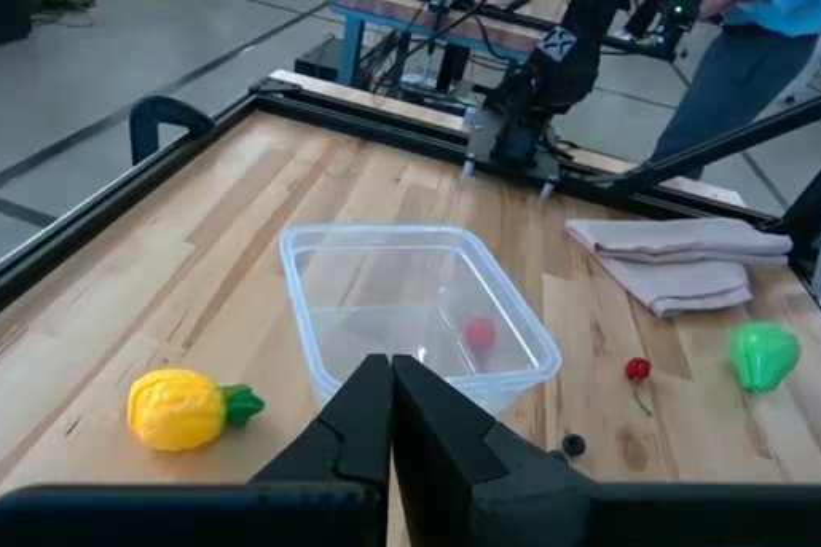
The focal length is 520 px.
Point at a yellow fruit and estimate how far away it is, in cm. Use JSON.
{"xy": [182, 407], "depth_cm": 29.6}
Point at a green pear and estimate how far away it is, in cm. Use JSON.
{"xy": [764, 350], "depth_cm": 43.2}
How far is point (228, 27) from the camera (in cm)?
432.4
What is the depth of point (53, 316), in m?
0.380
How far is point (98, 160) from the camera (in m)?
2.381
